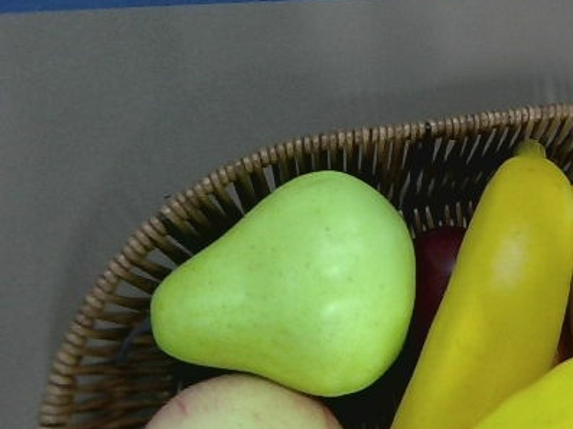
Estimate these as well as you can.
Q1. To get the brown wicker basket at [432, 168] to the horizontal middle of the wrist-camera image, which way does it need to be moved sideways?
A1. left

Q2. Toward which side of the frame must the green pear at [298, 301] be moved to get to the brown wicker basket at [432, 168]? Say left or right.
A2. right

Q3. In the robot's view, is the green pear wider than 20 centimetres? Reply YES or NO.
A3. NO

Q4. In the image, is the green pear down or up with respect to the brown wicker basket at [432, 168]?
A4. down

